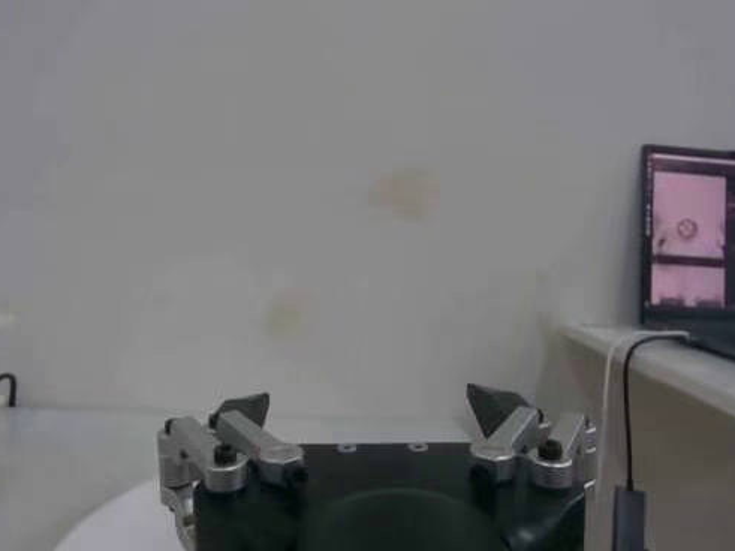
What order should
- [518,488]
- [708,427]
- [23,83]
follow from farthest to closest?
[708,427] → [23,83] → [518,488]

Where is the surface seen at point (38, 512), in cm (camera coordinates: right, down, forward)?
(-29.9, 21.5, 42.8)

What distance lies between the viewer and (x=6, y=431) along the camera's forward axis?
56.9 centimetres

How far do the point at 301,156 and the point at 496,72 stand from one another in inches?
11.36

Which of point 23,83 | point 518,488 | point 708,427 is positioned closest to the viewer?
point 518,488

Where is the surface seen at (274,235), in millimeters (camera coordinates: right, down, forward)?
(-125, -53, 659)

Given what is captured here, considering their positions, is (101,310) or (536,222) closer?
(101,310)

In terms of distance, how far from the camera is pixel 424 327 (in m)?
0.70

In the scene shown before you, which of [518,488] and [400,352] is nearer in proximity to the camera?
[518,488]

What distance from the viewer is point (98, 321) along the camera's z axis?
0.64 meters

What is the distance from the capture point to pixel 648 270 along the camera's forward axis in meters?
0.71

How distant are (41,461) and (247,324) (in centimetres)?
28.0

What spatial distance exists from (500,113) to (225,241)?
0.41m

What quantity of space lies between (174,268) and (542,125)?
54.1 cm

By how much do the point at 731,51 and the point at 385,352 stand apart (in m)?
0.66

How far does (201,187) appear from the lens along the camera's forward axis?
64.2 centimetres

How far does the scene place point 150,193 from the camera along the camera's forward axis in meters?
0.63

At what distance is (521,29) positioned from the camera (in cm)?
68.0

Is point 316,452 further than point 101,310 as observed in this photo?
No

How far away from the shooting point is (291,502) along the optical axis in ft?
0.46

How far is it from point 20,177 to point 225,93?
288mm

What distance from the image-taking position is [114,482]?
48.6 cm

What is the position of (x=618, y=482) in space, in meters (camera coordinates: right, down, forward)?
(0.283, 0.233, 0.558)
